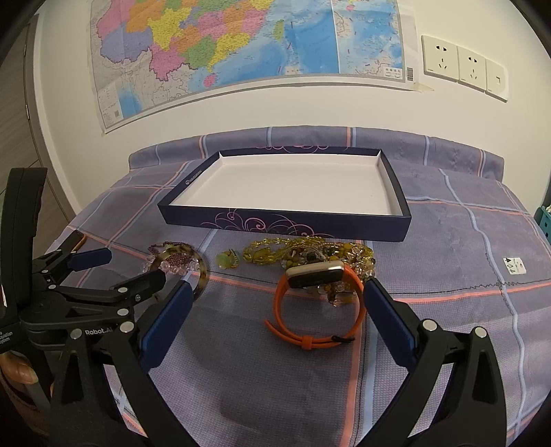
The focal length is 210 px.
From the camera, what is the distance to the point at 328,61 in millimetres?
312

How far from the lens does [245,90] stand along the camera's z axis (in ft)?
1.289

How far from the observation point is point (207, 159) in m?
0.359

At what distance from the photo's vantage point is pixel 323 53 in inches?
11.93

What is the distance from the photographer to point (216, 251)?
0.719 feet

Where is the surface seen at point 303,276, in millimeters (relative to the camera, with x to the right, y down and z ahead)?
(19, 39, 146)

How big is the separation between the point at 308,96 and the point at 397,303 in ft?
1.351

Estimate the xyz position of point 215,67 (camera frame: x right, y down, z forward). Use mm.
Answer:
(-138, -343, 363)

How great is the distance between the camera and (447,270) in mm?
152

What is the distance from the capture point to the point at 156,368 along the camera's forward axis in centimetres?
11.7

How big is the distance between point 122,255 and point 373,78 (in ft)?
1.700

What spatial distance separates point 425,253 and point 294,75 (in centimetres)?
38.5

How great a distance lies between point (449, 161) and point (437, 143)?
0.159 ft

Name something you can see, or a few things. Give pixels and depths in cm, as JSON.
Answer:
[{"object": "empty box", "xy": [286, 220], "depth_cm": 20.9}, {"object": "orange watch", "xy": [318, 303], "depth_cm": 15.8}]

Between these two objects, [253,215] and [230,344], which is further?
[253,215]

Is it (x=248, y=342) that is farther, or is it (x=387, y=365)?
(x=248, y=342)

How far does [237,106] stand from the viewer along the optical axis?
41.9 cm

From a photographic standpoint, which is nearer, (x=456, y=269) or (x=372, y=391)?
(x=372, y=391)
